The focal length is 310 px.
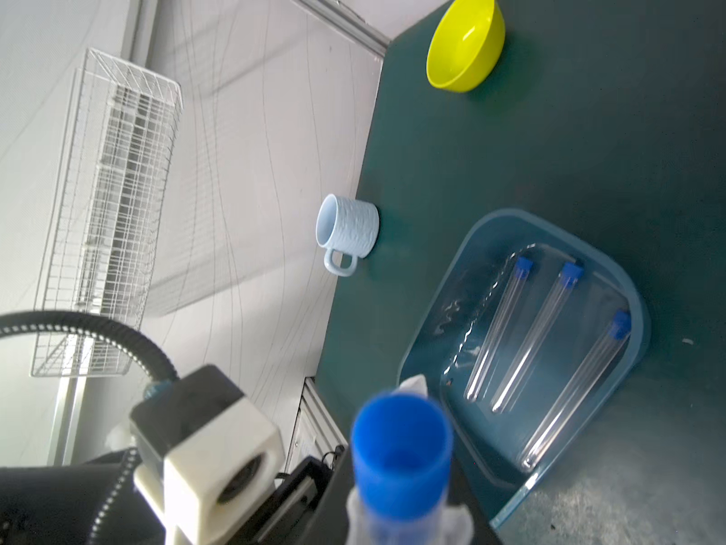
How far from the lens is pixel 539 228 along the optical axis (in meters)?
0.233

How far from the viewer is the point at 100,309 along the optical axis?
0.520 meters

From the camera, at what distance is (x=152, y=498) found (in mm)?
123

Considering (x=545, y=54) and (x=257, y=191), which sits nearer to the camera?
(x=545, y=54)

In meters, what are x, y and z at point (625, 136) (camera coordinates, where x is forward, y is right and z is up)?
(0.241, 0.228, 0.110)

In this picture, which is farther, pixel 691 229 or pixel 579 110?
pixel 579 110

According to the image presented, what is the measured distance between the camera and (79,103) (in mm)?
481

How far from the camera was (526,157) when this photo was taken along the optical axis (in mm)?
319

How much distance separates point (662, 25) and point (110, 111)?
673 mm

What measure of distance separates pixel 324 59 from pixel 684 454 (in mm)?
729

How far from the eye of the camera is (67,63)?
47.3cm

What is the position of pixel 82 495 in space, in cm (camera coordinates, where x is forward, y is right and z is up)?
(15.6, -12.8, -9.5)

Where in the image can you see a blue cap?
(401, 453)

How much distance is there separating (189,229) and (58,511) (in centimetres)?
48.8

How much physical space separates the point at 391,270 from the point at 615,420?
0.339 meters

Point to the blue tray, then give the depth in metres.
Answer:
(477,255), 0.305 metres

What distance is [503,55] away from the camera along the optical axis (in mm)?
369

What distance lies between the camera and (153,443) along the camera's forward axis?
11.0 cm

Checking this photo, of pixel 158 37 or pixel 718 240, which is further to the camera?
pixel 158 37
